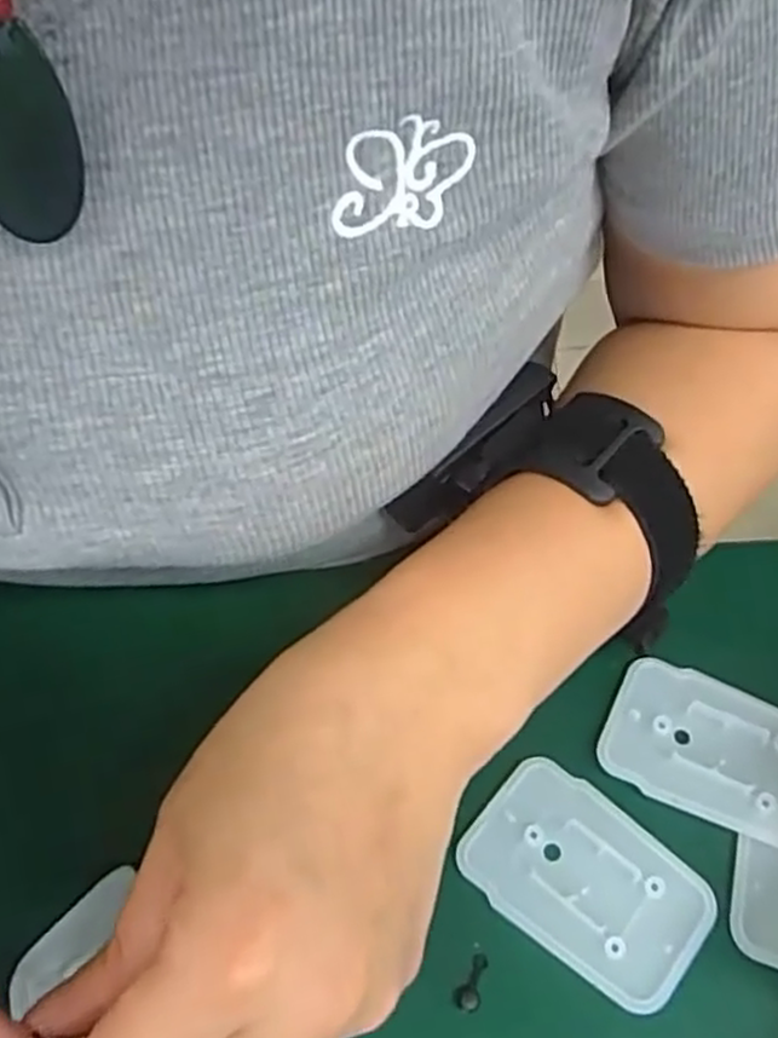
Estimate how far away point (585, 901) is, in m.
0.248
